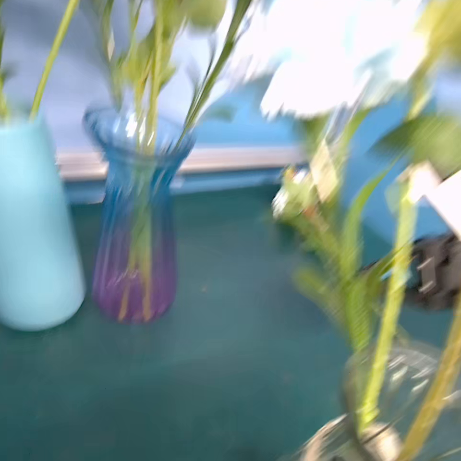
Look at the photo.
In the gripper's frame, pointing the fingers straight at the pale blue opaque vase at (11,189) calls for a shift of 19.5cm to the left and 2.9cm up.
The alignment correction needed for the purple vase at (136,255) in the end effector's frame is 12.0cm to the left and 4.9cm down.
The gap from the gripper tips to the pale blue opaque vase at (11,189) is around 28.5cm.
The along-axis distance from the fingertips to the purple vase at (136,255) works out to 25.8cm.
